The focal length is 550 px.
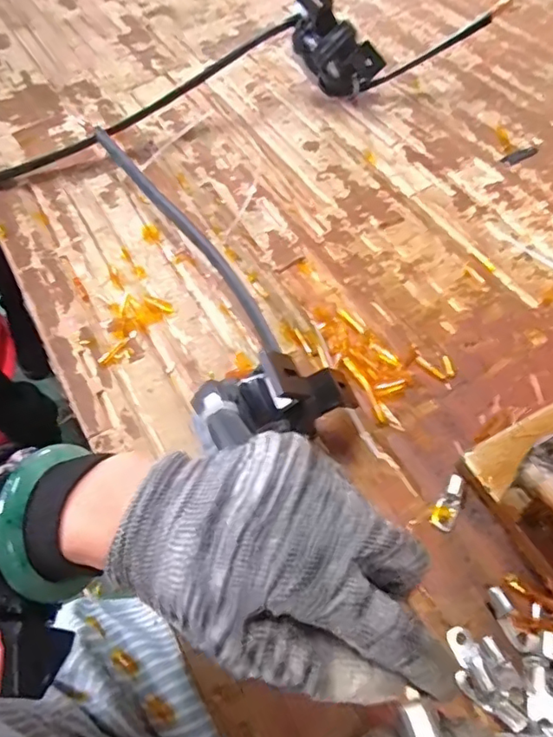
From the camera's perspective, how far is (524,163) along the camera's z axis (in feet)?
1.609

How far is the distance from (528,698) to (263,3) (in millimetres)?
769

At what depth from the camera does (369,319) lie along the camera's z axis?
1.325 feet

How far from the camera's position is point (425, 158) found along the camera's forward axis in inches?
19.88

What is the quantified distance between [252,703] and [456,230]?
36.8 centimetres

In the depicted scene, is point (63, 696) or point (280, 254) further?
point (280, 254)

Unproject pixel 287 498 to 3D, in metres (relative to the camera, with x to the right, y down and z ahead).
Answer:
(0.004, 0.044, 0.186)

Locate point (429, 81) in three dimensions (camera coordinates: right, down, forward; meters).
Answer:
(0.160, -0.300, 0.580)

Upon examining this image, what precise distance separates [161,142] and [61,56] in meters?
0.258

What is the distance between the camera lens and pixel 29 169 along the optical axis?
1.749 ft

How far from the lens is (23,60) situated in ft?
2.217

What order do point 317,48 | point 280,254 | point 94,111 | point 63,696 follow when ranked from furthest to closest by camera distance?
point 94,111 → point 317,48 → point 280,254 → point 63,696

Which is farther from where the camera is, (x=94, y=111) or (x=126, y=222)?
(x=94, y=111)

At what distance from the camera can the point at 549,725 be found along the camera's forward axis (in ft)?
0.835

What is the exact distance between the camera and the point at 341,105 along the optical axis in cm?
56.9

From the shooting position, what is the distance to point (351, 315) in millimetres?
407

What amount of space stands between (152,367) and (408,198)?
26.3 centimetres

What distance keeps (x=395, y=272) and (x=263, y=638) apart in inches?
12.36

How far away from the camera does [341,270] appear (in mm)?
435

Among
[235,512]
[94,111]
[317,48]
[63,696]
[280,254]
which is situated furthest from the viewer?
[94,111]

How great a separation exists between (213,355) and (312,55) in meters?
0.331

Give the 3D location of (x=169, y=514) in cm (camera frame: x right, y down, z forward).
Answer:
(-4.0, 5.4, 20.4)
